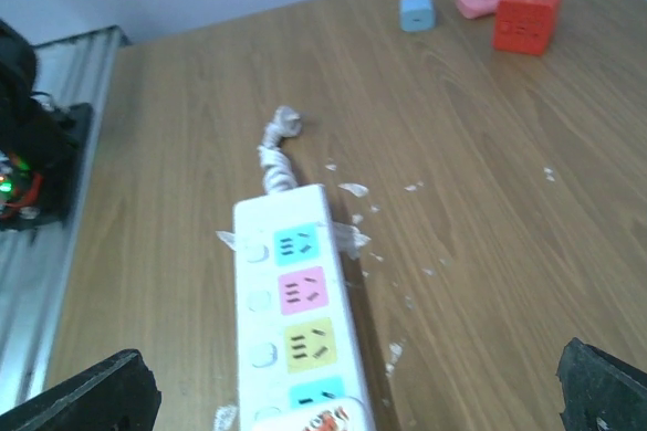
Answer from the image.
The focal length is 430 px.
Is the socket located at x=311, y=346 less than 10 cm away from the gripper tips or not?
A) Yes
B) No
B)
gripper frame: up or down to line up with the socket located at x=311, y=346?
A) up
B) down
B)
